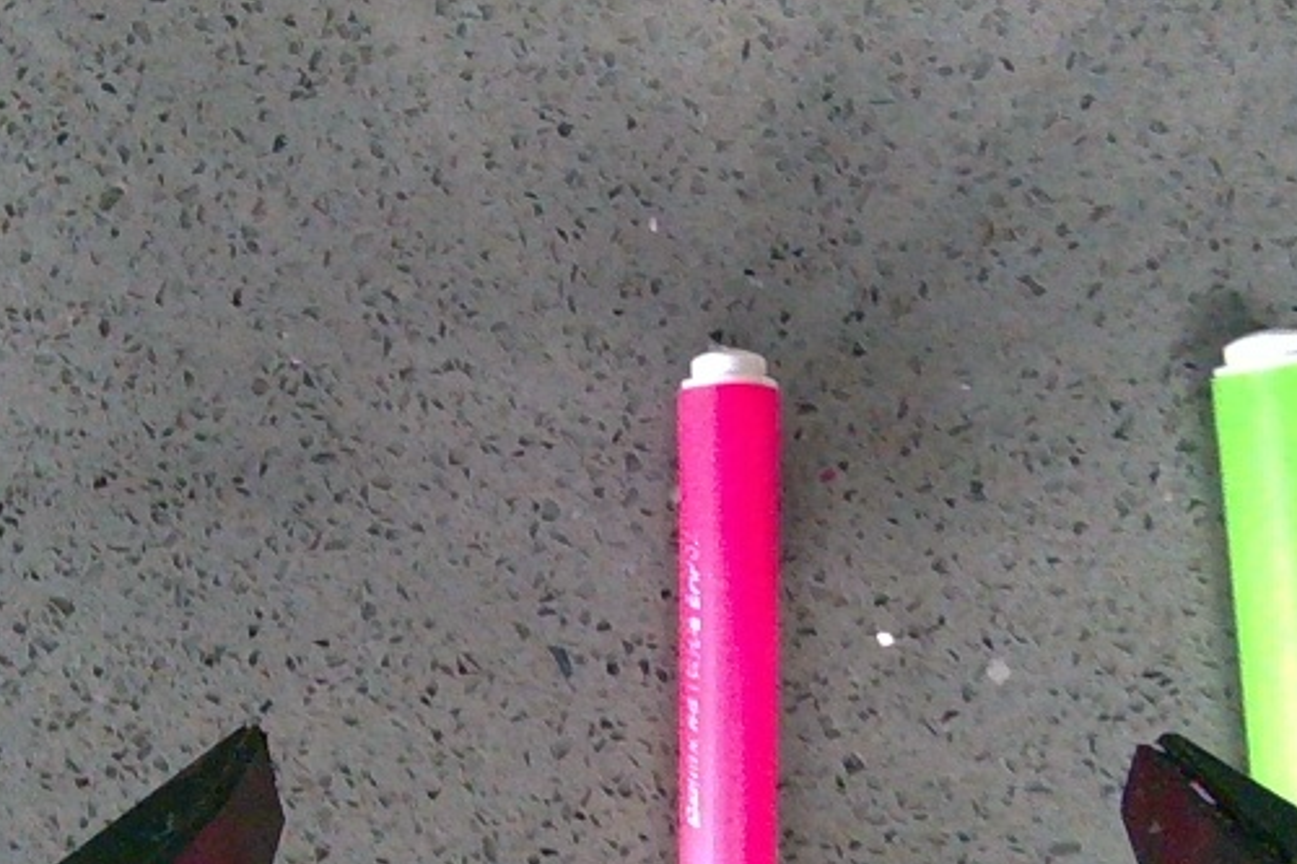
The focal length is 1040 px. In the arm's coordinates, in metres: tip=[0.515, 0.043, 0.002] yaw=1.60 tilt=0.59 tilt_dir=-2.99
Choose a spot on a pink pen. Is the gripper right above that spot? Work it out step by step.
Pink pen: pixel (730, 400)
Where the gripper would land: (681, 700)
Gap right in the image ≈ 0.006 m
Gap up in the image ≈ 0.045 m
Image right, in the arm's axes = (cos(yaw), sin(yaw)) = (cos(1.60), sin(1.60)) = (-0.029, 1.000)
Image up, in the arm's axes = (-sin(yaw), cos(yaw)) = (-1.000, -0.029)
Move = gap right × image right + gap up × image up = 0.006 × (-0.029, 1.000) + 0.045 × (-1.000, -0.029) = (-0.045, 0.005) m
Target = tip + move = (0.515, 0.043) + (-0.045, 0.005) = (0.470, 0.048) m
Length of the move = √((-0.045)² + 0.005²) = 0.045 m
Lined up (within 0.02 m)? 0.045 ≥ 0.02, so no
